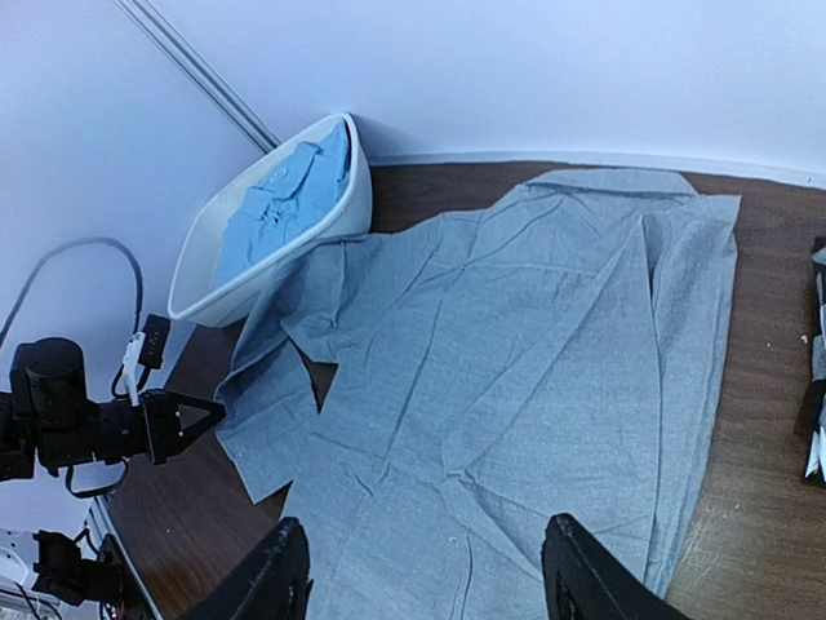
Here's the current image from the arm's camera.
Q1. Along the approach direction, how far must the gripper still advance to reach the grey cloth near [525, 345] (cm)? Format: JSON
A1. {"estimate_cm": 24.6}

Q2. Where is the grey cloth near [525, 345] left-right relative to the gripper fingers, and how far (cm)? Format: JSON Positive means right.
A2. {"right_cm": 8.4}

